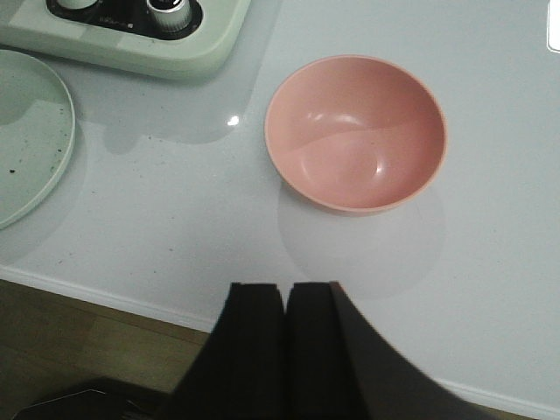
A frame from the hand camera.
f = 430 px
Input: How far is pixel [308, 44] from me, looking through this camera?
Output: 42.5 cm
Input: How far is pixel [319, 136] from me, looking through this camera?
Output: 37.0 cm
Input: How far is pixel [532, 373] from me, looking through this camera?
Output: 30.8 cm
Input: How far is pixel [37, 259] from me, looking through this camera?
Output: 33.9 cm
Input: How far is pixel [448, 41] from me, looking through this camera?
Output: 42.6 cm
